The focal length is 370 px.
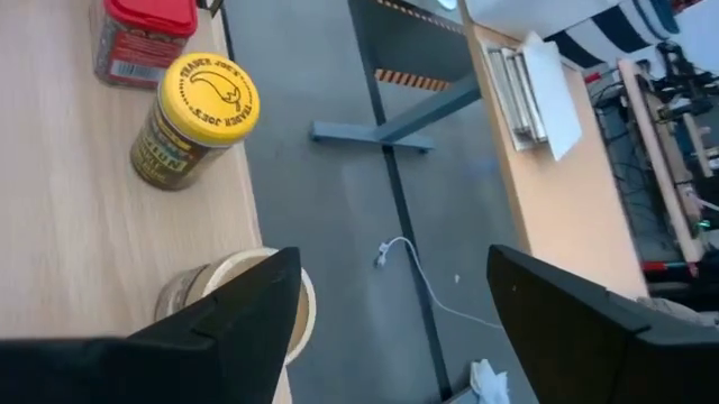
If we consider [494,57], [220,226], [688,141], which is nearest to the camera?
[220,226]

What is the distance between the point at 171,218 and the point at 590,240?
102.4 centimetres

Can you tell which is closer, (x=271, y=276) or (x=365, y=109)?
(x=271, y=276)

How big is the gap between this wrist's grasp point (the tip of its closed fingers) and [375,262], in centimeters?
136.2

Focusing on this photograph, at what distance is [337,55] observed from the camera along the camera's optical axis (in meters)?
1.589

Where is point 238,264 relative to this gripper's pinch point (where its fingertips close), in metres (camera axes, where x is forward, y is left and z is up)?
(0.061, 0.066, -0.011)

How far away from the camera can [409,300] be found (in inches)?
59.55

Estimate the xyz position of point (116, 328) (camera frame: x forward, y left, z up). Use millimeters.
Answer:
(223, 148, -78)

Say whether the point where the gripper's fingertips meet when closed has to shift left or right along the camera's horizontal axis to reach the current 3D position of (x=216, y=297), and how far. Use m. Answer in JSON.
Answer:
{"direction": "left", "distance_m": 0.038}

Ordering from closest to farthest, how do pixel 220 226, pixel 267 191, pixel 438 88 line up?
pixel 220 226, pixel 267 191, pixel 438 88

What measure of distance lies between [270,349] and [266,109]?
130.2 centimetres

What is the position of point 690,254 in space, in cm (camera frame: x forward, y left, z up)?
(194.5, -176.8, -28.5)

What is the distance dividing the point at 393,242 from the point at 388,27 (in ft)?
3.630

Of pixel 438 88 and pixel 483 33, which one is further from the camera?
pixel 438 88

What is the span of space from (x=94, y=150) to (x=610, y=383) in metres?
0.286

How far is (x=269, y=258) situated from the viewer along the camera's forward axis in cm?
9.2

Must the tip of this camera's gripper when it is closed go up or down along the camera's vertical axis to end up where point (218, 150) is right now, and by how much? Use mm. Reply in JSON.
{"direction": "up", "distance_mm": 46}

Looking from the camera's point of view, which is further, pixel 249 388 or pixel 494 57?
pixel 494 57

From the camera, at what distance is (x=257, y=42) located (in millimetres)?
1342

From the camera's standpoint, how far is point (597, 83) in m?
2.354

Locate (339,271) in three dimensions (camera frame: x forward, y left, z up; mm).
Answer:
(1336, 68, -255)

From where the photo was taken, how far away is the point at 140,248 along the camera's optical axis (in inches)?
9.52

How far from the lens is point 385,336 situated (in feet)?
4.574

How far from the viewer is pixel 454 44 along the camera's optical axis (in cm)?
226.3

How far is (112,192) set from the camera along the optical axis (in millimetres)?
240

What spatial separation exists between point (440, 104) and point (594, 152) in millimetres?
514

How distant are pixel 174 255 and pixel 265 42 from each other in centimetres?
129.4
